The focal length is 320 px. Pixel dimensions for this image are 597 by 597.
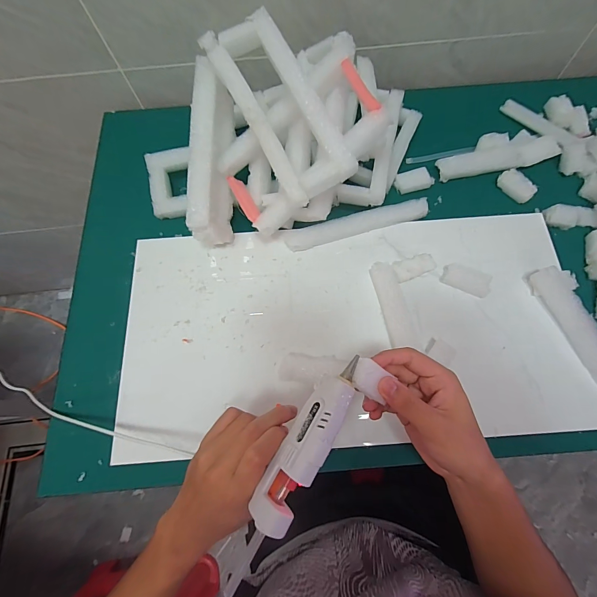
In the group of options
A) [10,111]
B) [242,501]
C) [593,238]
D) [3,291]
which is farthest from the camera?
[3,291]

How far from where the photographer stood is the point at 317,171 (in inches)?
13.78

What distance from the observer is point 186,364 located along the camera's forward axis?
41.8 cm

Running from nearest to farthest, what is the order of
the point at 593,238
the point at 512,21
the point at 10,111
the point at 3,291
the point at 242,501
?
the point at 242,501 < the point at 593,238 < the point at 512,21 < the point at 10,111 < the point at 3,291

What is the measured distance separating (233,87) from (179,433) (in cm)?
40.0

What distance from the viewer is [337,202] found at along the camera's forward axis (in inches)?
18.28

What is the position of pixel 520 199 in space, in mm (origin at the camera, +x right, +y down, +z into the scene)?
(337, -150, 470)

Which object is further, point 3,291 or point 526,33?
point 3,291

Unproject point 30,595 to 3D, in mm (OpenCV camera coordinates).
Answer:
(-756, 845, 939)

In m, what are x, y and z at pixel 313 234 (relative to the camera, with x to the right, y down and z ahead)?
(0.023, -0.091, 0.456)

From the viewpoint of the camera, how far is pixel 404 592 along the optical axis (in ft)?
0.956

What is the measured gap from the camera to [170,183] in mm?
500

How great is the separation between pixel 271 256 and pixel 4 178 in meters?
0.703

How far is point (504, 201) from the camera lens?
48.0cm

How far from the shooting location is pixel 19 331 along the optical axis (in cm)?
124.2

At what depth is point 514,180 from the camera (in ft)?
1.528

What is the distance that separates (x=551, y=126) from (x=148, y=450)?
0.748 m

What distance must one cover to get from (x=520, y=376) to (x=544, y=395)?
0.035 meters

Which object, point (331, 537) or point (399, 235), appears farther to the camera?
point (399, 235)

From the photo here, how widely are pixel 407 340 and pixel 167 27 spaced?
0.567m

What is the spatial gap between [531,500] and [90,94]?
4.798ft

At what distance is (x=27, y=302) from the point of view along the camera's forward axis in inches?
49.19

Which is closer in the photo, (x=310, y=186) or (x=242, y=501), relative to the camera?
(x=242, y=501)
